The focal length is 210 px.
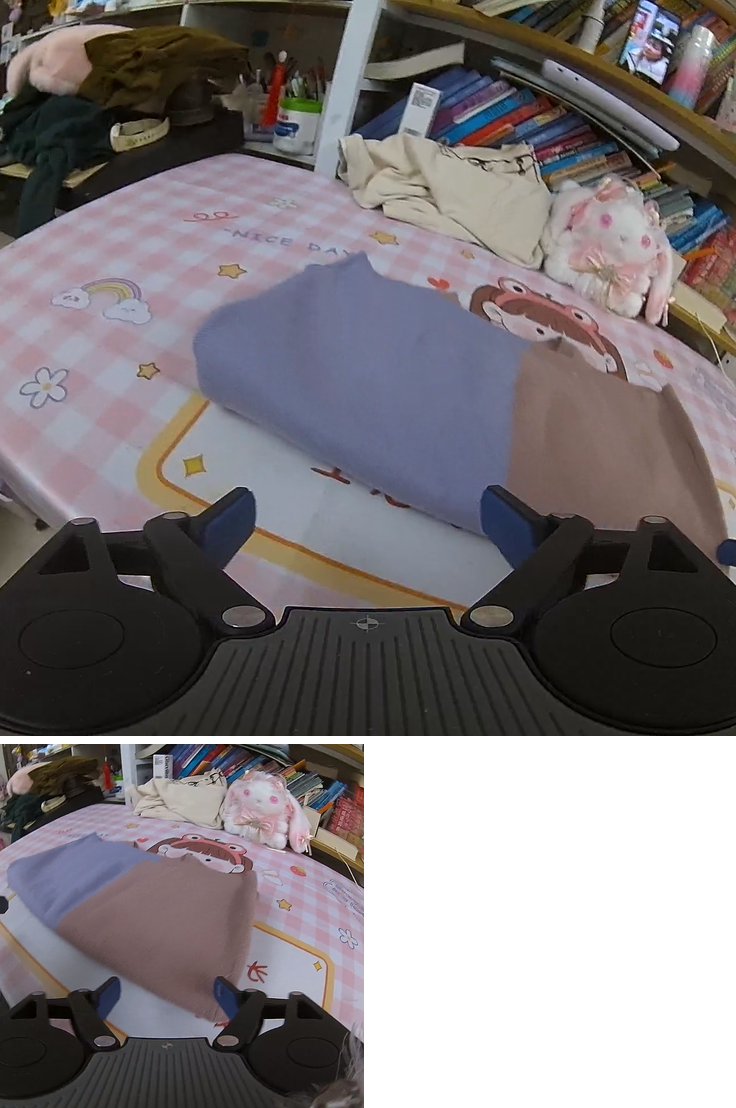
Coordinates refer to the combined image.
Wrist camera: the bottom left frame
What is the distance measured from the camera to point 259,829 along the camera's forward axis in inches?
15.90

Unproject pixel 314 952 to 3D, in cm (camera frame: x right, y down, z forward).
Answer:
(17.4, 3.3, 23.2)

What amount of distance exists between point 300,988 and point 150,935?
0.173 metres

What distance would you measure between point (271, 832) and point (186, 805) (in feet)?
0.766

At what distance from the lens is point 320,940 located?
24.6 cm

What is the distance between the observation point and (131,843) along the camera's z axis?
385 millimetres

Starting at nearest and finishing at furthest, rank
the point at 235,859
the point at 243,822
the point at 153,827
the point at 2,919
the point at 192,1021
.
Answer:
the point at 192,1021
the point at 2,919
the point at 235,859
the point at 243,822
the point at 153,827

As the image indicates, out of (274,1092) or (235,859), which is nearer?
(274,1092)

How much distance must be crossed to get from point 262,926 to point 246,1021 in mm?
208

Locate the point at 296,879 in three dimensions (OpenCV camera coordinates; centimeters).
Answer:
(21.5, -8.6, 34.3)

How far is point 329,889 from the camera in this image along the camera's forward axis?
0.337 metres

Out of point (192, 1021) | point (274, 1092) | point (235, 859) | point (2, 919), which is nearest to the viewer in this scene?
point (274, 1092)

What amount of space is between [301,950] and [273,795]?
0.322m

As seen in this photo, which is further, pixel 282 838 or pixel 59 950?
pixel 282 838

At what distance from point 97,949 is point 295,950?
0.769 ft

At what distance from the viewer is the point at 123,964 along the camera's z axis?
188 millimetres

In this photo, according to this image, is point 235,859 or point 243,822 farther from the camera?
point 243,822

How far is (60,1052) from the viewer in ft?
0.144

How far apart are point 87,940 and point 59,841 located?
14.51 inches

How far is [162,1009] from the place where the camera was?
18.0 centimetres

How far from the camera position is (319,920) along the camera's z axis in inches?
10.79

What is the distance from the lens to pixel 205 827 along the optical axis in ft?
1.547

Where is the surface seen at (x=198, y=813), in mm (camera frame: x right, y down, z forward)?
(47, -283, 473)
